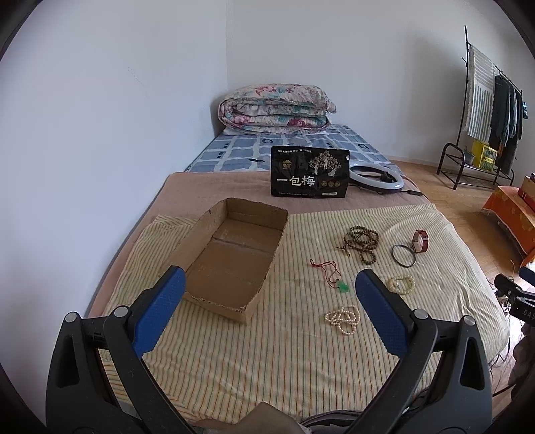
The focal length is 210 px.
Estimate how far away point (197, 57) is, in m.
0.814
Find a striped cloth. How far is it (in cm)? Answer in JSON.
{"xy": [216, 367], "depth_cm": 23.6}
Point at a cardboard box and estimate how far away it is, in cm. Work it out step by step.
Pixel: (225, 255)
Edges: (185, 237), (269, 268)
Size in the image = sqrt((269 - 185)^2 + (268 - 237)^2) = 90 px
Physical size: about 17.7 cm
Depth = focal length * physical size / size in the image = 210 * 17.7 / 90 = 41.3 cm
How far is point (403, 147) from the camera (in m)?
1.706
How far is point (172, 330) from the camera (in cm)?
28.0
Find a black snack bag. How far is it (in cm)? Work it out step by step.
Pixel: (301, 172)
Edges: (308, 197), (310, 147)
Size in the image = sqrt((310 - 308)^2 + (197 - 147)^2) = 50 px
Physical size: about 14.6 cm
Depth = focal length * physical size / size in the image = 210 * 14.6 / 50 = 61.3 cm
